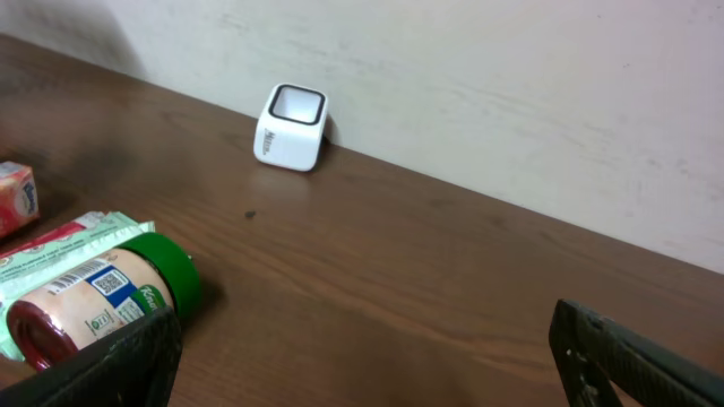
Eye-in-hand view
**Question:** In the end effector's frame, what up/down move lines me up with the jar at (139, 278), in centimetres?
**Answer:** The gripper should go 6.3 centimetres down.

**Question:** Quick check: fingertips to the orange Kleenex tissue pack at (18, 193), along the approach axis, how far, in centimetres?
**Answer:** About 19.3 centimetres along the axis.

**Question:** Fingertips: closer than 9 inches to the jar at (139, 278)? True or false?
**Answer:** true

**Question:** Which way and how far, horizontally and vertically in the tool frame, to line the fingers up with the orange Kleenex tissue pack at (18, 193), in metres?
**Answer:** Go 0.273 metres left and 0.044 metres down.

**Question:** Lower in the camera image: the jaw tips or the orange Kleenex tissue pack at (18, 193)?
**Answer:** In the camera image, the jaw tips appear lower than the orange Kleenex tissue pack at (18, 193).

